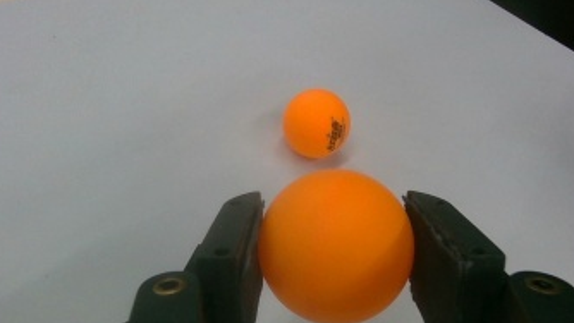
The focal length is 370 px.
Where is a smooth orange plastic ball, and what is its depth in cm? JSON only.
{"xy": [337, 249], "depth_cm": 7.1}
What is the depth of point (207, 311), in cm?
7.3
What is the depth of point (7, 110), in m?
0.206
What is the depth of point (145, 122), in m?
0.222
